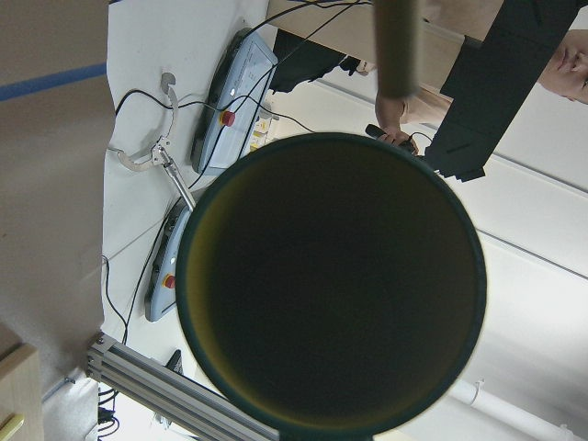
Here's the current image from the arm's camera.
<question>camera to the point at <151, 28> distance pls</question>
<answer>Estimated at 57.5 centimetres.</answer>
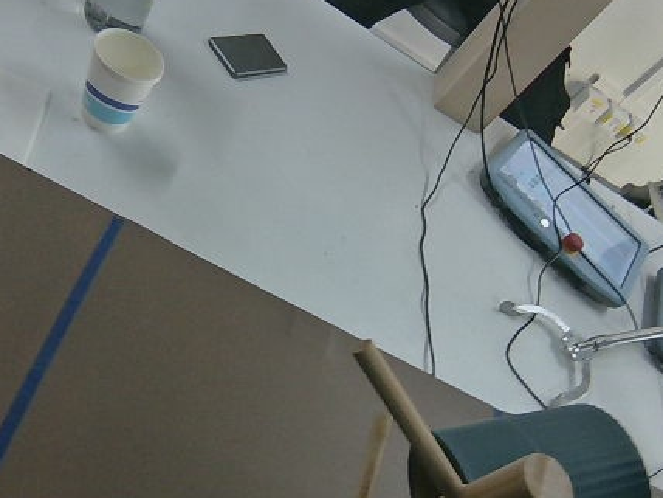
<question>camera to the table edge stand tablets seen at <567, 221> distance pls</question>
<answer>Estimated at 114.5 centimetres.</answer>
